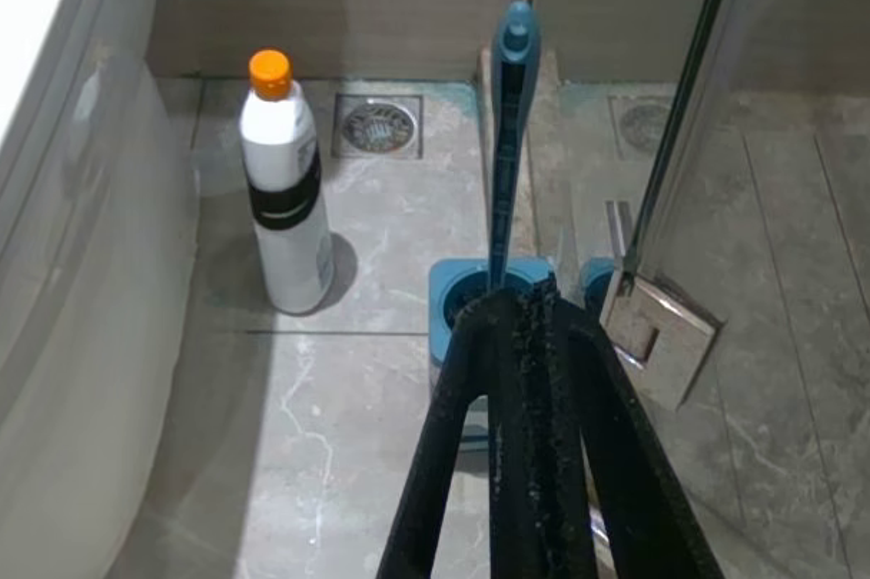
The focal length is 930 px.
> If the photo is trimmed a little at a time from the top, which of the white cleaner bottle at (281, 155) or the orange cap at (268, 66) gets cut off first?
The orange cap.
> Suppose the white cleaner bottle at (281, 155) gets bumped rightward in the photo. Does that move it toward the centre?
Yes.
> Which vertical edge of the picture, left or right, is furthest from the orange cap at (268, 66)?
Right.
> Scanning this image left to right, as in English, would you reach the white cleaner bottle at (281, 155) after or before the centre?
Before.
